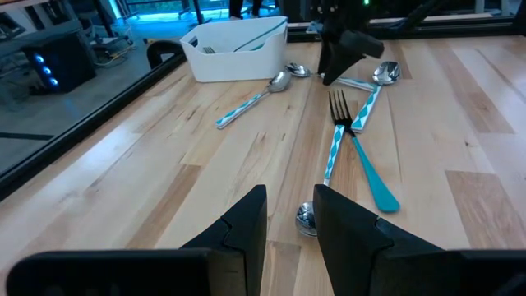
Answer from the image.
| the spoon near 278,83 separation from fingertips | 37.1 centimetres |
| the teal handle near 388,205 z distance from camera | 24.7 centimetres |
| offset from gripper axis to the teal handle near 388,205 | right 10.4 centimetres, down 7.7 centimetres |
